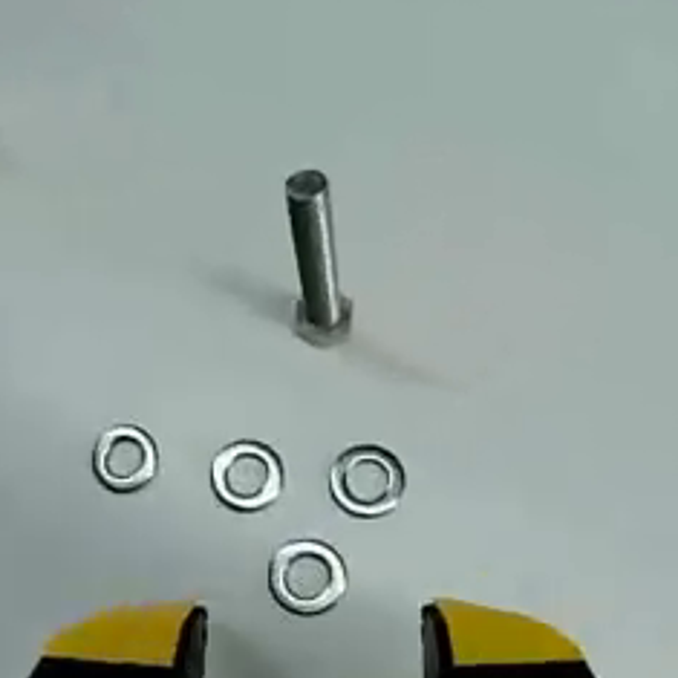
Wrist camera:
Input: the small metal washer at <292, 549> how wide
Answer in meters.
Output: about 0.019 m
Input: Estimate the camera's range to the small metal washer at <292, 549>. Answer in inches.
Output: about 5.8 in
